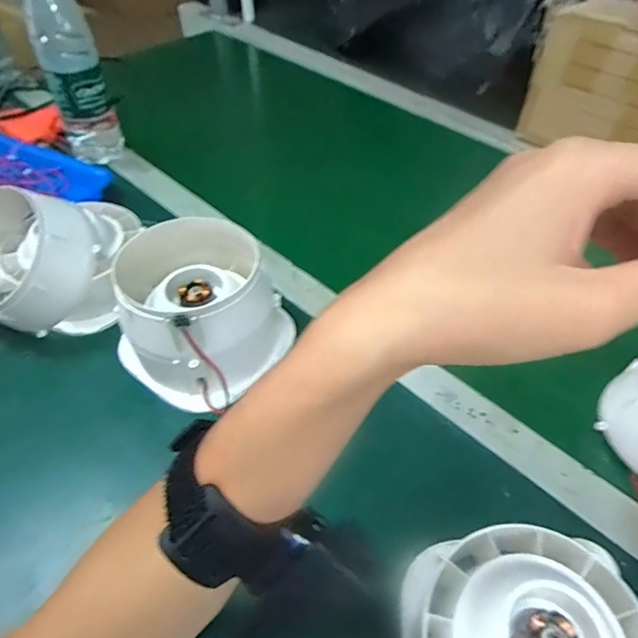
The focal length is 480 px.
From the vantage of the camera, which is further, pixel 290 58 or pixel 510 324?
pixel 290 58

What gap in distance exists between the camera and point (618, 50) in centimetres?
55.5

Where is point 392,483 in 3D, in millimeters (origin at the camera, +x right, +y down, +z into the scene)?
(57, 126, 358)

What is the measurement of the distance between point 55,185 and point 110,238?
0.216 m

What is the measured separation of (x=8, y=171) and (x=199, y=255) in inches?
14.41

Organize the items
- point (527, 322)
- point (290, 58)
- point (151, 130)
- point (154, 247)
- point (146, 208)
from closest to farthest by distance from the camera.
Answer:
1. point (527, 322)
2. point (154, 247)
3. point (146, 208)
4. point (151, 130)
5. point (290, 58)

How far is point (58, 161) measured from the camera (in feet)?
2.140

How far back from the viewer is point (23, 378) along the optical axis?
1.433 feet

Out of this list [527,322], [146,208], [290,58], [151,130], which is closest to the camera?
[527,322]

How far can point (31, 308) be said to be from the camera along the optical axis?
0.430m

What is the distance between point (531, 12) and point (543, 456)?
0.560m

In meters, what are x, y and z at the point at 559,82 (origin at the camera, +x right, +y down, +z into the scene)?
(0.309, -0.301, 0.613)

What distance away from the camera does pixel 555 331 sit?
0.153 m

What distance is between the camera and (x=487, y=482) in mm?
360

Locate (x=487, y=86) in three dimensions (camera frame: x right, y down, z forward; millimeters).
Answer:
(248, -337, 705)

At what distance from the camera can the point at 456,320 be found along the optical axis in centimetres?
15.7

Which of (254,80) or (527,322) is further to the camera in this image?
(254,80)

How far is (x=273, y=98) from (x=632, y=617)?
1.120 meters

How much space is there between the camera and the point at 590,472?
0.360 metres

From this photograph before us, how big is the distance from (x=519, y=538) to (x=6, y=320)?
17.39 inches

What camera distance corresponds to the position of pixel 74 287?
44.0 cm

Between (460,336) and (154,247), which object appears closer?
(460,336)

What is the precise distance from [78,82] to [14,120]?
0.558ft
